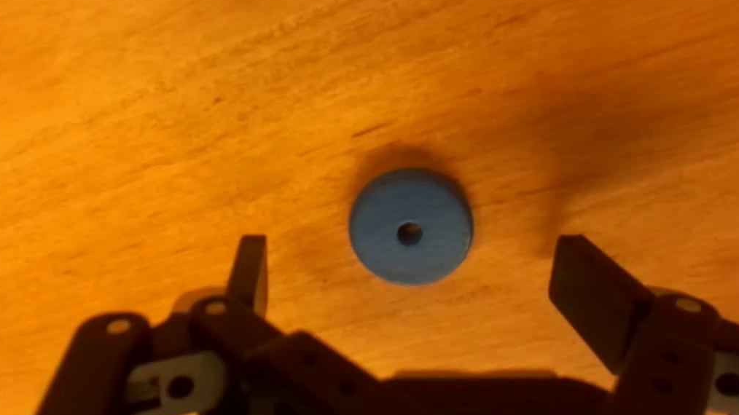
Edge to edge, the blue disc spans 3.7 cm.
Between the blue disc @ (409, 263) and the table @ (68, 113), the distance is 12.1 cm.
